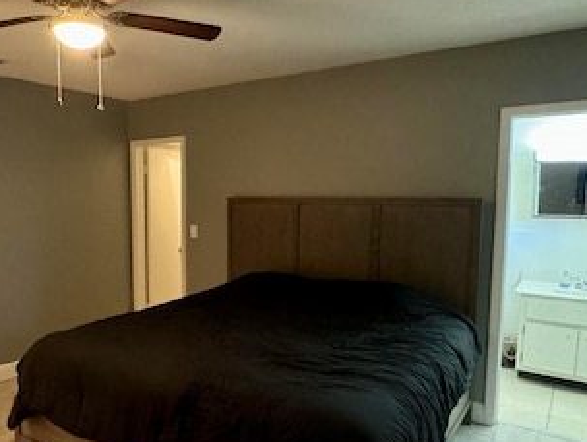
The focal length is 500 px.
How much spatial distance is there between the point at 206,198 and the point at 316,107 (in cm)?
130

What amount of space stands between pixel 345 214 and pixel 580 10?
5.74ft

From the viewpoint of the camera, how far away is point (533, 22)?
3.11 meters

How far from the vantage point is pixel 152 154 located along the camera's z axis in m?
5.16

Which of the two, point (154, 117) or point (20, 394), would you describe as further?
point (154, 117)

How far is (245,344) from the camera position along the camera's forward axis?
102 inches

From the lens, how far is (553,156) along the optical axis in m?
4.59

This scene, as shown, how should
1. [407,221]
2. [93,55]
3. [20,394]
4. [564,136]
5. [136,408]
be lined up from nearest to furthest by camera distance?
1. [136,408]
2. [20,394]
3. [93,55]
4. [407,221]
5. [564,136]

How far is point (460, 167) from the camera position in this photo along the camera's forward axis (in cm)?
358

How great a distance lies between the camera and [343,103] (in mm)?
3946

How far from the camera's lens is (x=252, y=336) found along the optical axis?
8.98 feet

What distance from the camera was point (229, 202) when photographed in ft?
14.4

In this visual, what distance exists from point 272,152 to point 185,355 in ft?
7.52

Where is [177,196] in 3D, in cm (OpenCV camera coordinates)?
(-135, -26, 555)

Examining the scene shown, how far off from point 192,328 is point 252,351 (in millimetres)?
490

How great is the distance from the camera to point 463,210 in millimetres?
3472

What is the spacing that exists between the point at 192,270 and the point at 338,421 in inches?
125

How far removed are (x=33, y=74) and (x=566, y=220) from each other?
4479 millimetres

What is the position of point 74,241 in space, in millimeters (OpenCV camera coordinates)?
(-2047, 189, 4382)

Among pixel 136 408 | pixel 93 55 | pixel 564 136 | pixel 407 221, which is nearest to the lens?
pixel 136 408

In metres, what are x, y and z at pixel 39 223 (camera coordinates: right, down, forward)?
(-2.21, 0.02, 4.05)

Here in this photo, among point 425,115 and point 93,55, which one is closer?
point 93,55
